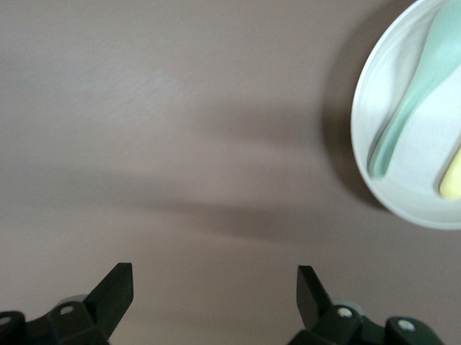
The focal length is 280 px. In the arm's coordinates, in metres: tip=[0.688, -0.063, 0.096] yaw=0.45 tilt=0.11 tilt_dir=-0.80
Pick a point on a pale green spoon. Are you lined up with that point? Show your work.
Pale green spoon: pixel (441, 57)
Spot straight below the gripper: (218, 221)
Error right in the image ≈ 0.187 m
Error up in the image ≈ 0.141 m
Image right, in the arm's axes = (cos(yaw), sin(yaw)) = (cos(0.45), sin(0.45)) = (0.900, 0.435)
Image up, in the arm's axes = (-sin(yaw), cos(yaw)) = (-0.435, 0.900)
Move = error right * image right + error up * image up = 0.187 * (0.900, 0.435) + 0.141 * (-0.435, 0.900) = (0.107, 0.208) m
Goal = tip + move = (0.688, -0.063) + (0.107, 0.208) = (0.795, 0.145) m
Length of the move = sqrt(0.107^2 + 0.208^2) = 0.234 m
Lined up (within 0.02 m)? 0.234 >= 0.02, so no
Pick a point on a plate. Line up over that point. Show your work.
Plate: pixel (429, 140)
Spot straight below the gripper: (218, 221)
Error right in the image ≈ 0.192 m
Error up in the image ≈ 0.072 m
Image right, in the arm's axes = (cos(yaw), sin(yaw)) = (cos(0.45), sin(0.45)) = (0.900, 0.435)
Image up, in the arm's axes = (-sin(yaw), cos(yaw)) = (-0.435, 0.900)
Move = error right * image right + error up * image up = 0.192 * (0.900, 0.435) + 0.072 * (-0.435, 0.900) = (0.141, 0.148) m
Goal = tip + move = (0.688, -0.063) + (0.141, 0.148) = (0.829, 0.085) m
Length of the move = sqrt(0.141^2 + 0.148^2) = 0.204 m
Lined up before the move (within 0.02 m)? 0.204 >= 0.02, so no
